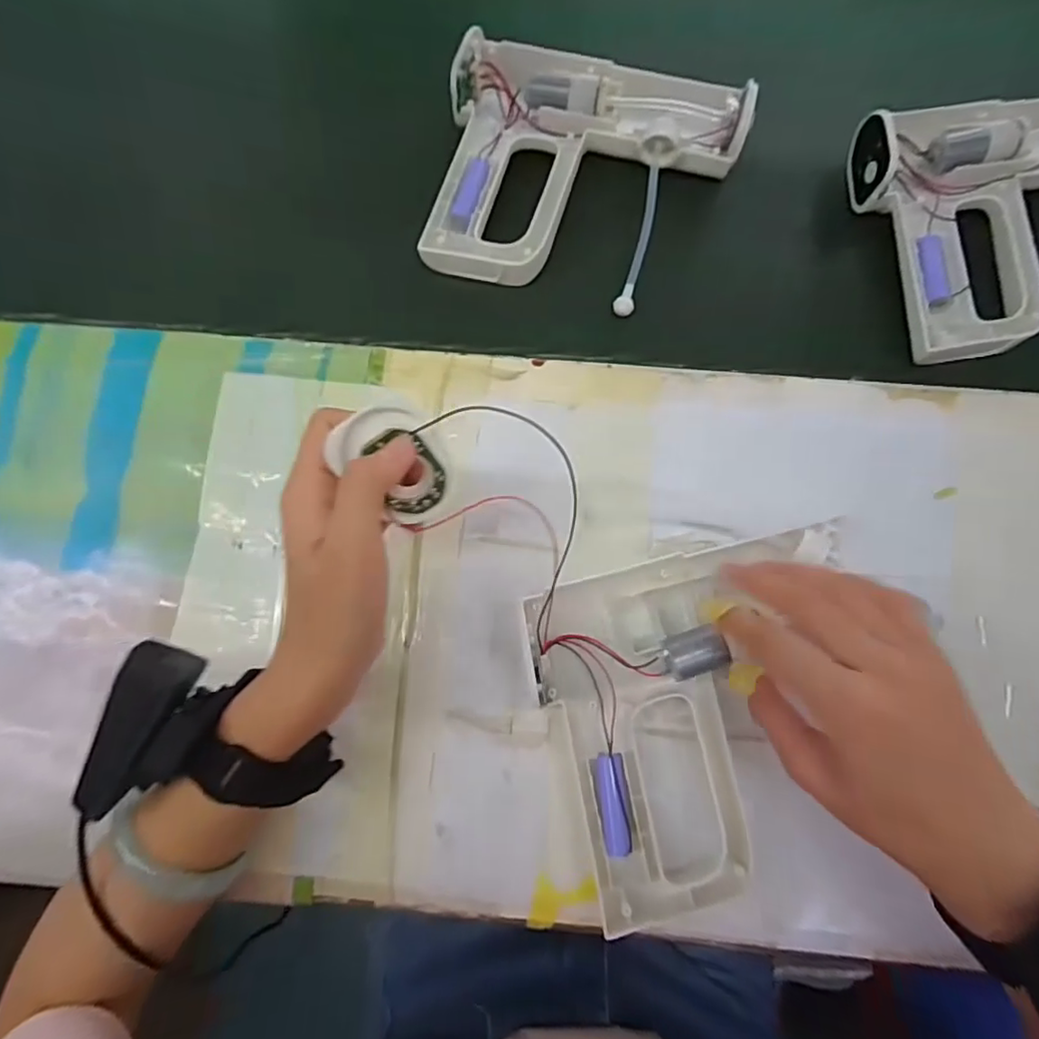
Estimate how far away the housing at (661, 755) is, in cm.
33.0
